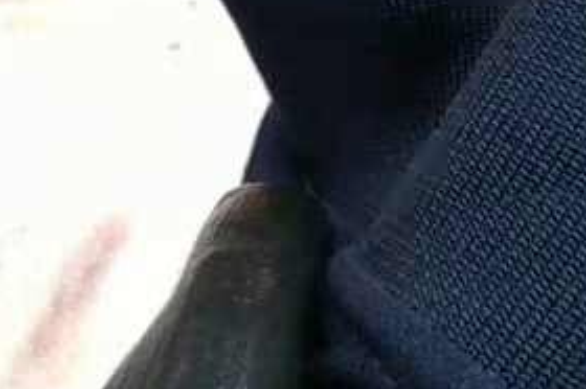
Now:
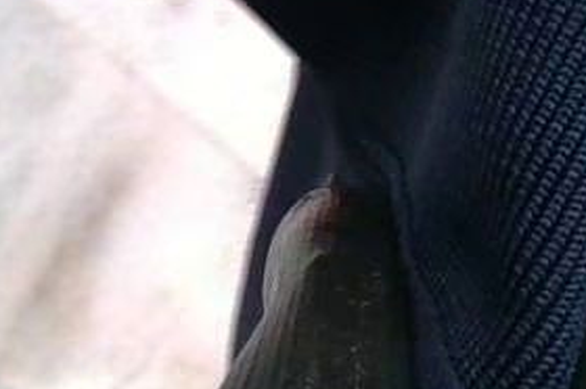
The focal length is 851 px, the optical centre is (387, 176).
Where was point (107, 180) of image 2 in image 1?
[105, 233]
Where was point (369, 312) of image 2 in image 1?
on the gripper
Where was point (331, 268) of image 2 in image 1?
on the gripper
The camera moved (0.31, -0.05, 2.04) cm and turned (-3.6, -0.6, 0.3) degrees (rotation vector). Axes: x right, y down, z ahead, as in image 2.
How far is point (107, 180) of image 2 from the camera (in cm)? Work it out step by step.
In image 1: (105, 233)
Lens distortion: small
Corrected for the turn = (105, 233) rotated by (3.6, 0.6, -0.3) degrees = (116, 181)
Shift in x = 116 − 107 = 9 px, too small to triangulate
Estimated depth ≈ 85.2 cm
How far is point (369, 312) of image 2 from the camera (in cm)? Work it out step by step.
In image 1: it moves with the camera, so can't triangulate
Estimated depth ≈ 6.4 cm
